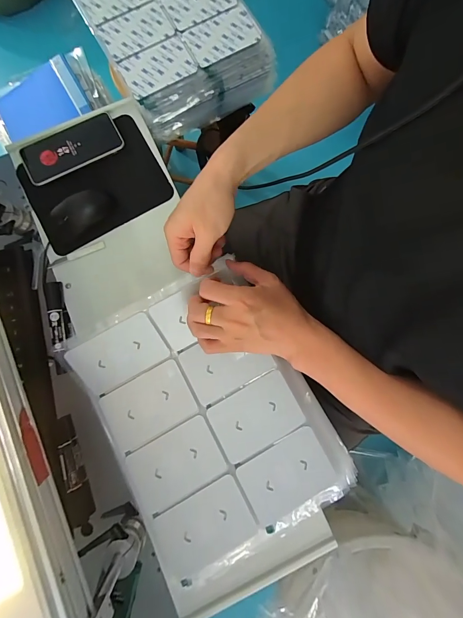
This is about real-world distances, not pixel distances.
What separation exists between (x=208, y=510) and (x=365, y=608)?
0.334m

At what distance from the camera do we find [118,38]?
461 mm

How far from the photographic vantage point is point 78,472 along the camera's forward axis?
1.569 ft

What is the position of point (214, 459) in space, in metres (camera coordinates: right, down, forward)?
(-0.023, 0.193, 0.440)

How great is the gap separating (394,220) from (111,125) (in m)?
0.483

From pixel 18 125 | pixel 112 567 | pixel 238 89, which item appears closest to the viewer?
pixel 112 567

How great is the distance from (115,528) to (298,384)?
31.2 centimetres

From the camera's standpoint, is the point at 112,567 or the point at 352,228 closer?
the point at 352,228

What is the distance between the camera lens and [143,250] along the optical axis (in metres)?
0.509

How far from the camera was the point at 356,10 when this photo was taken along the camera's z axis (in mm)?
941

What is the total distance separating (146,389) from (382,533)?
1.965 ft

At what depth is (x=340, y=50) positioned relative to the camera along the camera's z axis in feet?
1.088

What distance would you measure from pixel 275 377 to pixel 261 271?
0.491 feet

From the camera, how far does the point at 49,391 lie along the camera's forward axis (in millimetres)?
484

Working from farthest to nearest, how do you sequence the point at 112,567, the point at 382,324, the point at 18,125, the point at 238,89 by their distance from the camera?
the point at 18,125
the point at 238,89
the point at 112,567
the point at 382,324

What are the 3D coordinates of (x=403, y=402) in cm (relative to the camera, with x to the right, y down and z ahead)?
(18.7, 9.7, 35.4)

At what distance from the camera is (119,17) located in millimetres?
466

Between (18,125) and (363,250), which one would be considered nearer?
(363,250)

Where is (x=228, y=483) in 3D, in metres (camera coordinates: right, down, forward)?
(-0.004, 0.222, 0.437)

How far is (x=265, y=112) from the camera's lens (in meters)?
0.351

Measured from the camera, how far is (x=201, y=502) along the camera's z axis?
439 millimetres

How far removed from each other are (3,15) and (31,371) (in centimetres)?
194.2

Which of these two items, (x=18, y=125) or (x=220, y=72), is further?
(x=18, y=125)
